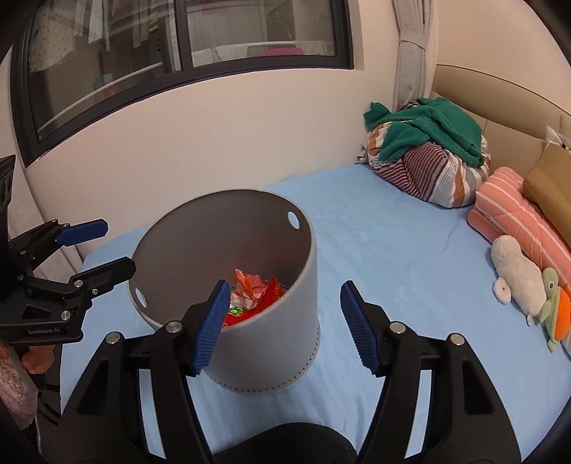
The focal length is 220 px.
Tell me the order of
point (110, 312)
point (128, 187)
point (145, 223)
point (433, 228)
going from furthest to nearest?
point (145, 223), point (128, 187), point (433, 228), point (110, 312)

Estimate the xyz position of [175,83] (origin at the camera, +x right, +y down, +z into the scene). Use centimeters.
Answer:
(-41.7, -55.0, 61.9)

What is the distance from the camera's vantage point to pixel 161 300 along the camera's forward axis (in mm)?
263

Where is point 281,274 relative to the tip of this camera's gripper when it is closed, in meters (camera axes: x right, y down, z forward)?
(-0.008, 0.046, 0.265)

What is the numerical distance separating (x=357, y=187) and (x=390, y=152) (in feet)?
0.680

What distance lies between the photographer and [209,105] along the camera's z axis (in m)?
0.678

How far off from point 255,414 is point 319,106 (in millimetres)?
1042

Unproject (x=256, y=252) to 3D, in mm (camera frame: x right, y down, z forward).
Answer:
(-51, 41, 386)

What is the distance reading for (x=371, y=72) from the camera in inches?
31.64

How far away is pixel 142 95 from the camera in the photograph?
0.582 metres

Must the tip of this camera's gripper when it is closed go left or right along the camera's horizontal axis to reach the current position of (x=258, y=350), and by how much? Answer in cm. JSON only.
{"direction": "left", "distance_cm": 2.7}

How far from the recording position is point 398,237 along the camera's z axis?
60.8cm

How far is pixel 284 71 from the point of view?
705 millimetres

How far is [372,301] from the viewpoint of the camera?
1.495 feet

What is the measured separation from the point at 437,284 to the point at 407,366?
0.539 metres

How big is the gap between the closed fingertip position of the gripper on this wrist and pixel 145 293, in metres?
0.200

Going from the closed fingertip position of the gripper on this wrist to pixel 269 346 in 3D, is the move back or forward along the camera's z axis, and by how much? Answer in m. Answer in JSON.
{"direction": "forward", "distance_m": 0.061}

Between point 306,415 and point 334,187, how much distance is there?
0.781m

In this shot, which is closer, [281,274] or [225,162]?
[281,274]

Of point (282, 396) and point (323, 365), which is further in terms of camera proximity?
point (323, 365)

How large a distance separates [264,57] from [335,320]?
959mm

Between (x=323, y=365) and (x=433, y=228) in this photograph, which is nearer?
(x=323, y=365)

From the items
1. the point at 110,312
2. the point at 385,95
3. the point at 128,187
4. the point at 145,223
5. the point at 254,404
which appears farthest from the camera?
the point at 385,95

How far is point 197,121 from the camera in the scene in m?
0.691

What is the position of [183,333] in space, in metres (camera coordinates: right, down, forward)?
(-0.040, 0.041, 0.073)

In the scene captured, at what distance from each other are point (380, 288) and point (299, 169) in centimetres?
66.2

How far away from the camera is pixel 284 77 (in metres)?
0.718
